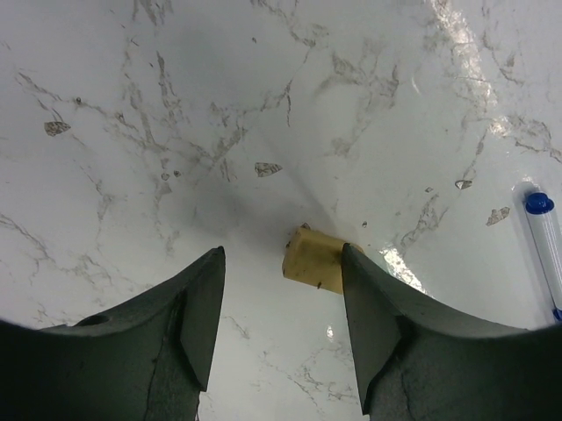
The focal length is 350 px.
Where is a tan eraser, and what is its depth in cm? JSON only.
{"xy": [312, 258], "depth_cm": 15.3}
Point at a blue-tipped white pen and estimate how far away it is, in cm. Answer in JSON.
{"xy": [546, 241], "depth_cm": 15.8}
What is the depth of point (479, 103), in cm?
12.6
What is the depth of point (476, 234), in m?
0.158
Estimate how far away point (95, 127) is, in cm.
13.6
